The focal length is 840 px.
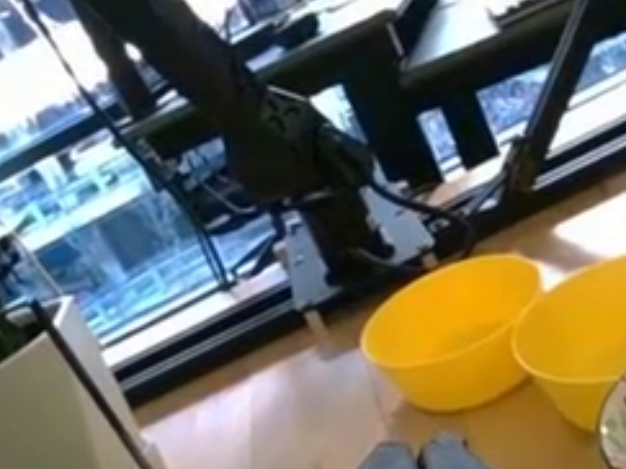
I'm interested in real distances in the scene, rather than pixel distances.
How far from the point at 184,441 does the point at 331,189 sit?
232mm

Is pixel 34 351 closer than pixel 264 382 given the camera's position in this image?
Yes

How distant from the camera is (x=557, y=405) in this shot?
0.413 meters

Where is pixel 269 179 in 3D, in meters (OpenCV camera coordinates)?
(-0.034, -0.042, 0.670)

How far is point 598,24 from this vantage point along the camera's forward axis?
2.145ft

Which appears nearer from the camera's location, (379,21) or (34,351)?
(34,351)

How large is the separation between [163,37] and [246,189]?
0.450 ft

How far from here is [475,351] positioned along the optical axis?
1.507 feet

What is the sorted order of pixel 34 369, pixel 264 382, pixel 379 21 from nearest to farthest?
pixel 34 369 → pixel 264 382 → pixel 379 21

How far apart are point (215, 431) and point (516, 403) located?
23.7 centimetres

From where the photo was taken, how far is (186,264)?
3319mm

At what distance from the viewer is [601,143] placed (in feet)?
2.323

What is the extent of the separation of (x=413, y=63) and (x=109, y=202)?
2.327 m

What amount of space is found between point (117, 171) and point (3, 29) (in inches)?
24.31

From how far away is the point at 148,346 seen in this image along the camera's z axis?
29.83 inches

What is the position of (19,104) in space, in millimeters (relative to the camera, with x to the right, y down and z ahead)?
(-1072, -467, 3153)

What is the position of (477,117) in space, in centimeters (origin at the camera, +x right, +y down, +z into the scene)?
(21.5, -14.9, 109.8)

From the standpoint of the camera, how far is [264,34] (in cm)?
131.0

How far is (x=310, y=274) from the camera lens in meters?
0.729

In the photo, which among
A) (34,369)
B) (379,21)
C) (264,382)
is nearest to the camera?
(34,369)

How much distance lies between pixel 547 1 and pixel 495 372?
2.257ft

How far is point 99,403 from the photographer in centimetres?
50.0

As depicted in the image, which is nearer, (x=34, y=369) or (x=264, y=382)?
(x=34, y=369)
